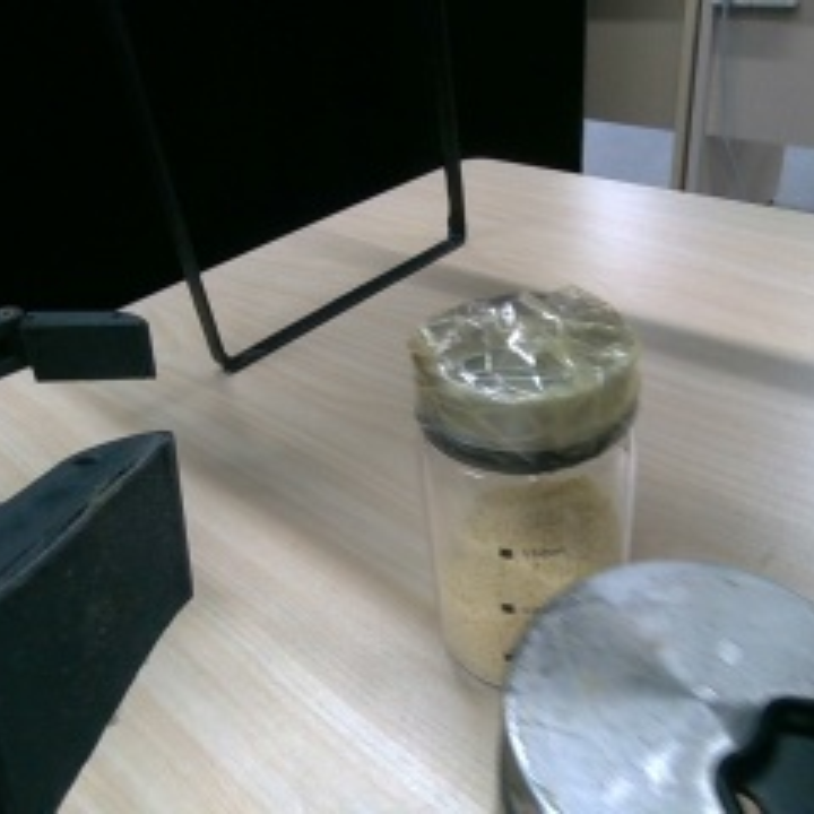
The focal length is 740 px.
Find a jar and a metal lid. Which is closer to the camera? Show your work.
Jar: at (527, 374), depth ≈ 16.7 cm
Metal lid: at (696, 696), depth ≈ 10.1 cm
Depths: 10.1 < 16.7
Closer to the camera: metal lid
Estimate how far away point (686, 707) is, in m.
0.100
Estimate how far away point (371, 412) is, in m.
0.354
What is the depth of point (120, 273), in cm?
112.7
